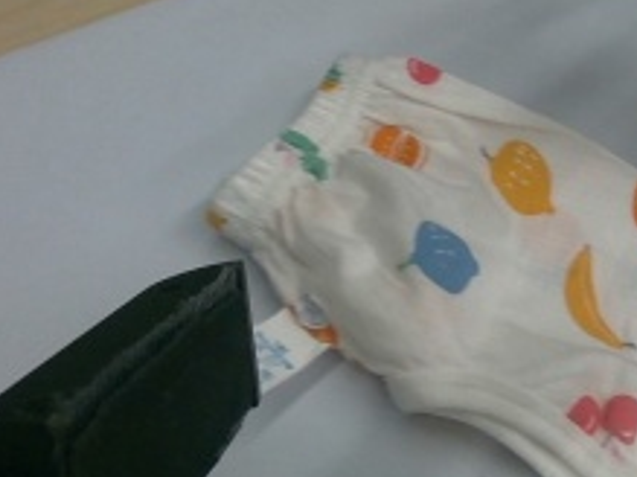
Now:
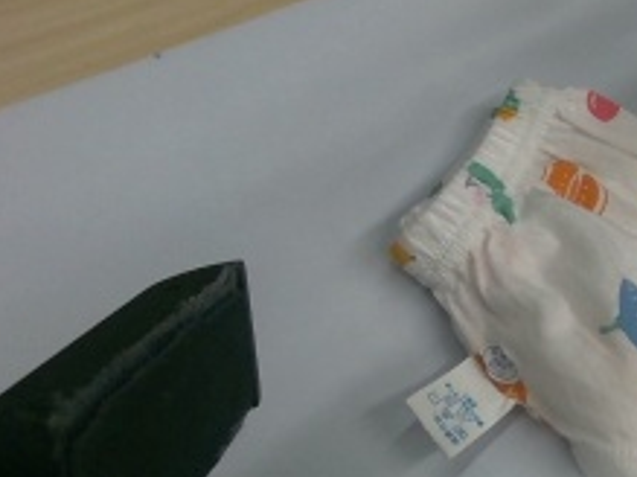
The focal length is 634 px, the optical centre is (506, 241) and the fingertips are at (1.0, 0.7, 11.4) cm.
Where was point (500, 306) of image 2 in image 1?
[307, 257]
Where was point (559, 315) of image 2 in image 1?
[362, 259]
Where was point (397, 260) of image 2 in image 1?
[213, 225]
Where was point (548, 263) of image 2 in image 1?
[358, 214]
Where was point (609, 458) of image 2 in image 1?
[407, 385]
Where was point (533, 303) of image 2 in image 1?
[333, 249]
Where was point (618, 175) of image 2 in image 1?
[445, 135]
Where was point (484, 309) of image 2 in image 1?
[296, 263]
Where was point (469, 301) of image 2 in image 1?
[282, 256]
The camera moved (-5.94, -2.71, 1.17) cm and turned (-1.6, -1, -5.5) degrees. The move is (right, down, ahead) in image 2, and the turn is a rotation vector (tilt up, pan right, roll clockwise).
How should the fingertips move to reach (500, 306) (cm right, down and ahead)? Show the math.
Same point in image 1: (307, 257)
Lens distortion: small
Without the rotation = (307, 257) rotated by (1.6, 1, 5.5) degrees = (319, 221)
Parallax in x = 319 - 500 = -181 px
Pixels from centre = 319 - 506 = -187 px
Depth = (focal length * move right - pixels from centre * move ahead) / parallax = (634 * (-5.94) - (-187) * 1.17) / (-181) = (-3765.96 - (-218.79)) / (-181) = -3547.17 / (-181) = 19.6 cm
Right of the camera = (x - centre x) * depth / focal length = (500 - 506) * 19.6 / 634 = -0.2 cm
Down from the camera = (y - centre y) * depth / focal length = (306 - 241) * 19.6 / 634 = 2.0 cm
From the fingertips = (right, down, depth) - fingertips = (-0.2, 2.0, 19.6) - (1.0, 0.7, 11.4) = (-1.2, 1.3, 8.2) cm
Would closing now pinch that exact spot? no
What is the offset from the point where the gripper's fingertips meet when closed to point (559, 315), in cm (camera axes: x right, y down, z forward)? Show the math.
Same point in image 1: (362, 259)
Lens distortion: small
Without the rotation = (362, 259) rotated by (1.6, 1, 5.5) degrees = (373, 228)
Parallax in x = 373 - 559 = -186 px
Pixels from centre = 373 - 506 = -133 px
Depth = (focal length * move right - pixels from centre * move ahead) / parallax = (634 * (-5.94) - (-133) * 1.17) / (-186) = (-3765.96 - (-155.61)) / (-186) = -3610.35 / (-186) = 19.4 cm
Right of the camera = (x - centre x) * depth / focal length = (559 - 506) * 19.4 / 634 = 1.6 cm
Down from the camera = (y - centre y) * depth / focal length = (315 - 241) * 19.4 / 634 = 2.3 cm
From the fingertips = (right, down, depth) - fingertips = (1.6, 2.3, 19.4) - (1.0, 0.7, 11.4) = (0.6, 1.6, 8.0) cm
Would closing now pinch that exact spot? no
